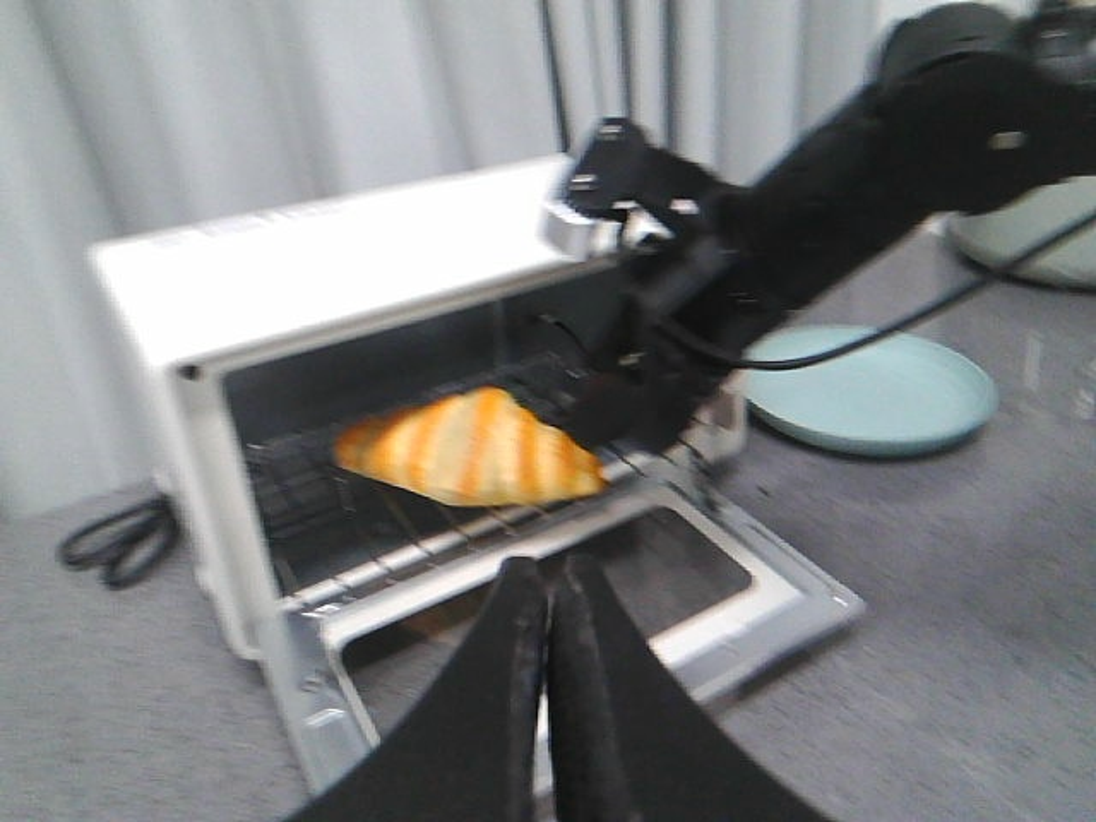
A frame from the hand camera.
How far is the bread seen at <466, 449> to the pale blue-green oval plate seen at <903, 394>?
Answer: 42.4 centimeters
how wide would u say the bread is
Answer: 6.5 centimeters
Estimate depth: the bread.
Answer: 45.2 centimeters
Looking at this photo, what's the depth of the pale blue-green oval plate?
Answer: 70.6 centimeters
